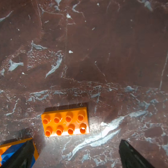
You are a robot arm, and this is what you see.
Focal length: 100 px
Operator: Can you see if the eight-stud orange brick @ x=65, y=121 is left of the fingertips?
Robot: yes
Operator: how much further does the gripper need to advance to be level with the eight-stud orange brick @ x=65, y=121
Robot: 4.1 centimetres in the pointing direction.
